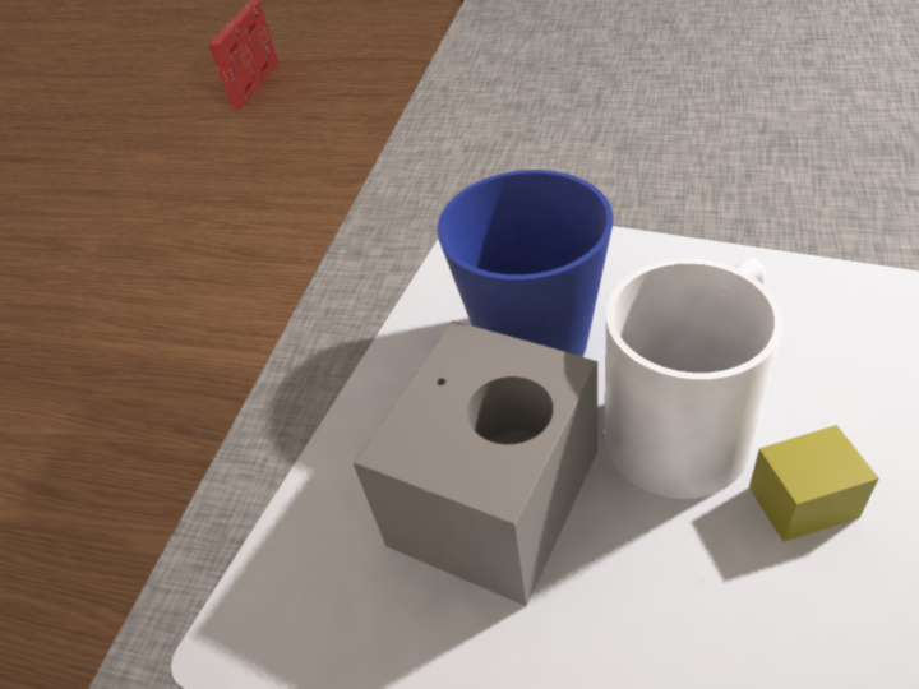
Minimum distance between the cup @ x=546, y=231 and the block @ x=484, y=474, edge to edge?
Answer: 2 centimetres.
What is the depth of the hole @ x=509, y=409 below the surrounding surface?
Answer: 4 centimetres.
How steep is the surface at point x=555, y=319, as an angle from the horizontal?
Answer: 82 deg.
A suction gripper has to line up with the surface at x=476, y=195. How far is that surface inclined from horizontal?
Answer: 80 deg.
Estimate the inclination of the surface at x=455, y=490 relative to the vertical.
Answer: 90 deg.
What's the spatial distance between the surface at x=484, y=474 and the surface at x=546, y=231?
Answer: 17 centimetres.
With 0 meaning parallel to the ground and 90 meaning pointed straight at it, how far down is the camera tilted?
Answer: 46 deg.
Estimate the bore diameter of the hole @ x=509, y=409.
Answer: 4 centimetres.
